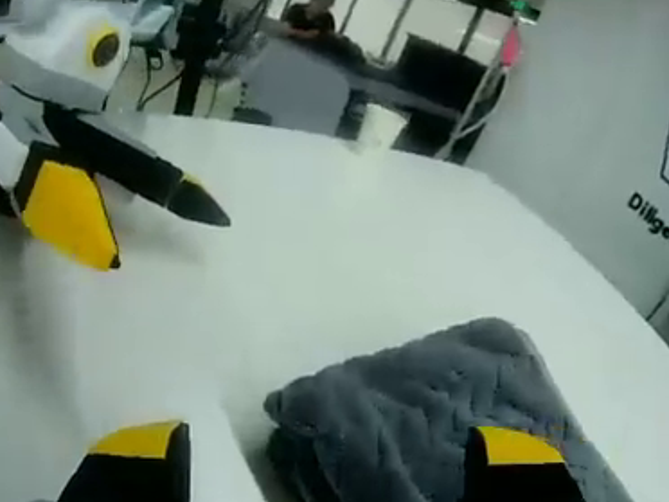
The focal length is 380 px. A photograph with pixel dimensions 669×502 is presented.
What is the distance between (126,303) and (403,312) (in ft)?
0.737

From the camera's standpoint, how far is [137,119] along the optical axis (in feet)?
1.473

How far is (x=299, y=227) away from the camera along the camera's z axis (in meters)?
0.377

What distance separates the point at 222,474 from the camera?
0.160m

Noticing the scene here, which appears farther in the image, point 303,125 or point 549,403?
point 303,125

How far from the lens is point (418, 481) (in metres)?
0.140

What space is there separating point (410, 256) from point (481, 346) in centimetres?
20.8

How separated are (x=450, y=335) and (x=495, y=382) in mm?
41

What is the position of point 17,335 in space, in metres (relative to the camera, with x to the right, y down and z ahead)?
(-0.185, 0.049, 0.161)

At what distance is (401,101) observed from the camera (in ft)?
7.364

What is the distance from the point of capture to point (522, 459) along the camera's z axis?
7.7cm

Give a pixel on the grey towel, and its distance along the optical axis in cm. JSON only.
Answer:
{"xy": [418, 470], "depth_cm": 14.4}

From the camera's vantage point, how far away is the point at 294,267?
320mm

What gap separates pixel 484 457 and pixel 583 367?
39.6 cm

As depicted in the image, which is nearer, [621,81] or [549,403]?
[549,403]

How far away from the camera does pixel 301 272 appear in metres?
0.319

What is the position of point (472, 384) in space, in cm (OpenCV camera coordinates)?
(7.7, 7.3, 19.3)
